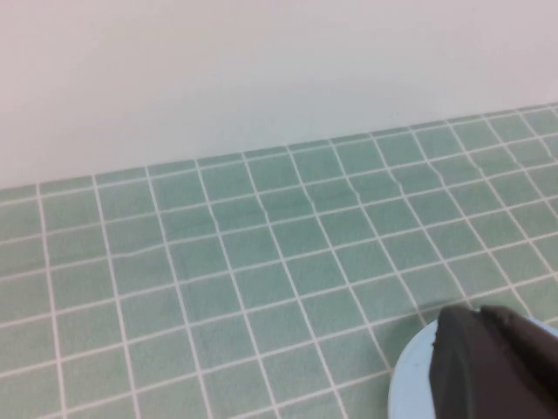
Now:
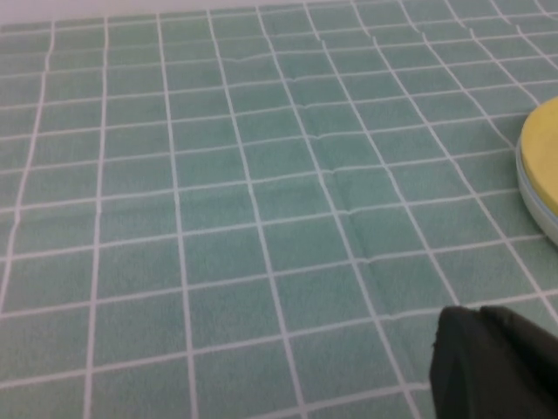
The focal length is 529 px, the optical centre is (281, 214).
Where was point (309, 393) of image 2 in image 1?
out of view
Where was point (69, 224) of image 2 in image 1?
out of view
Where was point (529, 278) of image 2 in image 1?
out of view
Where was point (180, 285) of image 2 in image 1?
out of view
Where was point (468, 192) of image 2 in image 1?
out of view
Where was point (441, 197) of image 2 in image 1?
out of view
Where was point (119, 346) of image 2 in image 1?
out of view
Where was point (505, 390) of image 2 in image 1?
on the gripper
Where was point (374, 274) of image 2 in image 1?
out of view
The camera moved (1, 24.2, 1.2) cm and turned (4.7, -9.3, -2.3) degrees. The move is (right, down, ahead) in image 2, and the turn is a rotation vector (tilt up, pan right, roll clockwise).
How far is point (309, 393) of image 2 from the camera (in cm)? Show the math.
Same point in image 1: out of view, so can't triangulate
Depth by eye ≈ 26.1 cm
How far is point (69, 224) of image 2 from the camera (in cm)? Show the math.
Same point in image 1: out of view, so can't triangulate
Depth by eye ≈ 34.4 cm
